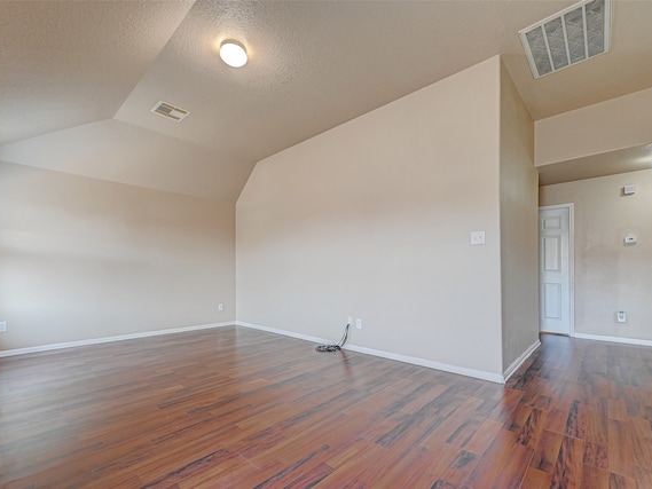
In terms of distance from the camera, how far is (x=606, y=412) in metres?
2.12

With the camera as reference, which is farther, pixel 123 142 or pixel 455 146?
pixel 123 142

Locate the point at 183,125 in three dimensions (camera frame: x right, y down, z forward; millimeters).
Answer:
(-1760, -1484, 3946)

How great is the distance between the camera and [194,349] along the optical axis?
404 cm

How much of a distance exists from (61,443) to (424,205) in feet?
11.0

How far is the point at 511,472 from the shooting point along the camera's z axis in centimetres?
153

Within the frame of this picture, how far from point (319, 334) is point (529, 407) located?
2.60m

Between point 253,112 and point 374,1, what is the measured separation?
6.41ft

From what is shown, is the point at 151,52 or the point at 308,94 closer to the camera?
the point at 151,52

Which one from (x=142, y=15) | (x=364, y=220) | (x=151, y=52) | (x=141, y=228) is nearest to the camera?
(x=142, y=15)

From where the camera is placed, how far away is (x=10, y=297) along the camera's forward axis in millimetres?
3874

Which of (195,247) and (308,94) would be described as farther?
(195,247)

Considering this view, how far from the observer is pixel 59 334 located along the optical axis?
13.6 feet

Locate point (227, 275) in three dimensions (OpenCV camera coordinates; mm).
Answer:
(-1809, 575, 5825)

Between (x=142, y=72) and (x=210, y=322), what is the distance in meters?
4.00

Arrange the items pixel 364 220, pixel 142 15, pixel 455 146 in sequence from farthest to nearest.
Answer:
pixel 364 220 > pixel 455 146 > pixel 142 15

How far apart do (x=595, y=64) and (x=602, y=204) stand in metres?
2.40

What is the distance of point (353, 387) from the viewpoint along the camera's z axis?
105 inches

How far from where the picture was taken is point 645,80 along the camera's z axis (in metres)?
2.93

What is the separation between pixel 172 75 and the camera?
9.63 feet

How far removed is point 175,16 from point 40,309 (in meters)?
3.93

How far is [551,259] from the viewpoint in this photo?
4687 millimetres

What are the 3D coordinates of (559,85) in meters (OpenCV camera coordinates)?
(2.40, -1.63, 3.07)
